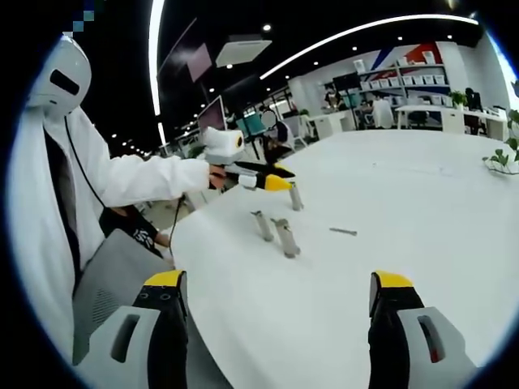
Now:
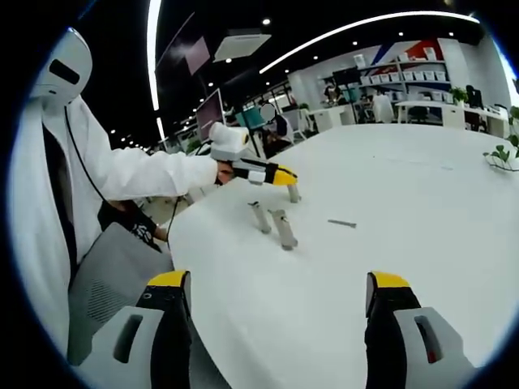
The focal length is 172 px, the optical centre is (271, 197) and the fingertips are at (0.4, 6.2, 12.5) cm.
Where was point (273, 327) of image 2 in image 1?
[274, 333]
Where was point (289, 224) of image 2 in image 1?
[291, 234]
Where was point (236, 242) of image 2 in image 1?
[238, 250]
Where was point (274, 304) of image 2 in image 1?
[276, 311]
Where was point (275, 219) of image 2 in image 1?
[278, 228]
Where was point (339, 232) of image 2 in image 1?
[340, 240]
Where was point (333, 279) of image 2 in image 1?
[335, 286]
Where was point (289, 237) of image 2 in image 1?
[291, 246]
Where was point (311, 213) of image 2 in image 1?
[313, 221]
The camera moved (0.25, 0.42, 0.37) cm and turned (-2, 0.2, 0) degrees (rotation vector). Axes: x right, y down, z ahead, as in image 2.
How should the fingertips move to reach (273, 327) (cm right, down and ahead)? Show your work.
Match in image 1: (274, 333)
Lens distortion: too large to triangulate
Depth by eye ≈ 15.5 cm
Right of the camera ≈ 0.3 cm
Down from the camera ≈ 14.8 cm
Offset = (right, down, depth) − fingertips = (0.3, 14.8, 15.5) − (0.4, 6.2, 12.5) = (-0.1, 8.6, 3.0) cm
Between the fingers? no
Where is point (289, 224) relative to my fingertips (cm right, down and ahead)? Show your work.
Match in image 1: (291, 234)
Lens distortion: small
Without the rotation = (291, 234) rotated by (2, -0.2, 0) degrees = (290, 228)
Shift in y = 228 − 224 = 4 px, too small to triangulate
Depth by eye ≈ 24.5 cm
Right of the camera ≈ 2.6 cm
Down from the camera ≈ 4.0 cm
Offset = (right, down, depth) − fingertips = (2.6, 4.0, 24.5) − (0.4, 6.2, 12.5) = (2.2, -2.2, 12.0) cm
Between the fingers? no
